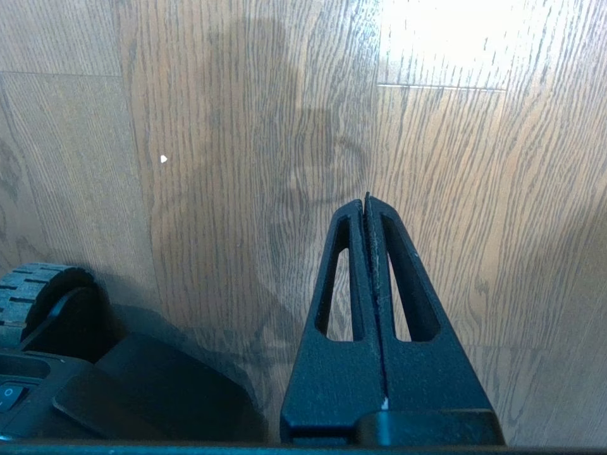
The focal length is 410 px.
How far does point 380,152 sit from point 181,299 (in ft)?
1.011

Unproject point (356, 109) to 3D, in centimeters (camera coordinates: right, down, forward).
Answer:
(5.3, -11.9, 40.8)

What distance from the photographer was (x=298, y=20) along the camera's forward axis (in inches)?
14.99

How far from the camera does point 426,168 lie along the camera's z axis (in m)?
0.425

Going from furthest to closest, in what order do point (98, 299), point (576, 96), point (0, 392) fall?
point (98, 299) > point (576, 96) > point (0, 392)

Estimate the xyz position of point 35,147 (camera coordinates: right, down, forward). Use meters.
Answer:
(-0.294, -0.088, 0.462)

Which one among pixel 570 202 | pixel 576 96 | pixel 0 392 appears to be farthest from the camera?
pixel 570 202

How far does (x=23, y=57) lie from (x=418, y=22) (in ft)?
1.282

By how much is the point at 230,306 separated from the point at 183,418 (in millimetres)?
142

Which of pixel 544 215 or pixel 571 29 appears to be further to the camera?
pixel 544 215

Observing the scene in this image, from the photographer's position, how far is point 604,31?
35.5 centimetres

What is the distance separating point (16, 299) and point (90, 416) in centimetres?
17.4

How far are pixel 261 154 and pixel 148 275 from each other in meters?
0.216

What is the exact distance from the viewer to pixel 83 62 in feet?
1.373

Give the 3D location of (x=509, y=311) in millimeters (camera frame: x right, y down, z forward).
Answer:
(254, 104, 485)

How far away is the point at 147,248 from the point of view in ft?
1.638

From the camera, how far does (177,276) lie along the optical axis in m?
0.511

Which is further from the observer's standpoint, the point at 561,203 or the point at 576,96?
the point at 561,203

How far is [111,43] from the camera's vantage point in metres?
0.408

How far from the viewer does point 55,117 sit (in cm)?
44.5

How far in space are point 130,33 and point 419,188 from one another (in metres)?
0.328

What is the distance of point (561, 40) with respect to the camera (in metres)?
0.362

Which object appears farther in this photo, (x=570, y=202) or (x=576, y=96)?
(x=570, y=202)
